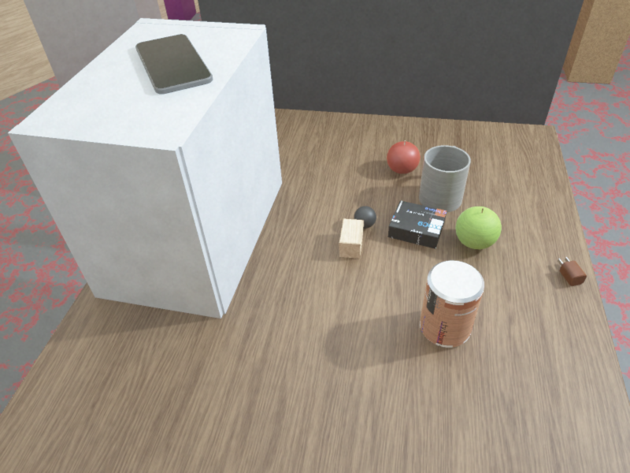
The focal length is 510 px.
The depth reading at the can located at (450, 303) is 26 inches.
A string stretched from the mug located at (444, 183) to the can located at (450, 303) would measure 12 inches.
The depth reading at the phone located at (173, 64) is 28 inches.
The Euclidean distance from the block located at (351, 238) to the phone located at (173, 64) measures 15 inches.
